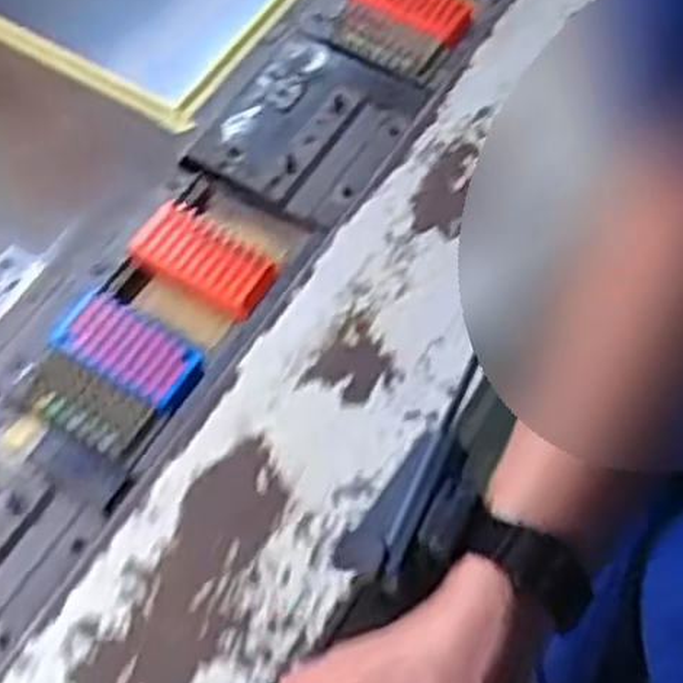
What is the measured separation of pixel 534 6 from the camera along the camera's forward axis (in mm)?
998

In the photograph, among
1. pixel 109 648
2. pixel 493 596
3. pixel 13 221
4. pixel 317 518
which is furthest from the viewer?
pixel 13 221

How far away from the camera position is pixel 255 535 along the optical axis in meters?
0.694

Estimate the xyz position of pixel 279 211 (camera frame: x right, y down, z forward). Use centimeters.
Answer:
(-5.5, -11.3, 91.6)

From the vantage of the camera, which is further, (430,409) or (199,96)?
(199,96)

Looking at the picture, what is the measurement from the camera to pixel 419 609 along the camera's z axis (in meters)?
0.454

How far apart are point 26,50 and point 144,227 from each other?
0.258m

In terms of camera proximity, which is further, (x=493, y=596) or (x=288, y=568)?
(x=288, y=568)

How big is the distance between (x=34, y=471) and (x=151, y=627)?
0.595ft

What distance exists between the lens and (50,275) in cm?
84.8

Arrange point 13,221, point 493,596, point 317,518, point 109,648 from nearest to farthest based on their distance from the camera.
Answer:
point 493,596, point 109,648, point 317,518, point 13,221

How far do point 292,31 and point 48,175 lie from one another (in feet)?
0.904

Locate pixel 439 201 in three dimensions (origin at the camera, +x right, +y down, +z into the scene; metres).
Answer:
(0.077, -0.112, 0.866)

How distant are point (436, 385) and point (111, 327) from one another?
0.256 metres

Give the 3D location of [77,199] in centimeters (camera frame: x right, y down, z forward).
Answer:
(-24.6, -13.2, 95.2)

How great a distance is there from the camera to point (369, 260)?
825mm

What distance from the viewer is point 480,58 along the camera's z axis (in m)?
0.957

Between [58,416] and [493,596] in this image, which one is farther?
[58,416]

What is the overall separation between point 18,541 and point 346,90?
0.513 m

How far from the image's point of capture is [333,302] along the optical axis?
80.0cm

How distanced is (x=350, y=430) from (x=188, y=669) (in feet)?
0.672

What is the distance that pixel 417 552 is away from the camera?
0.459m

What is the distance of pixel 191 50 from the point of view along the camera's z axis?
59.55 inches
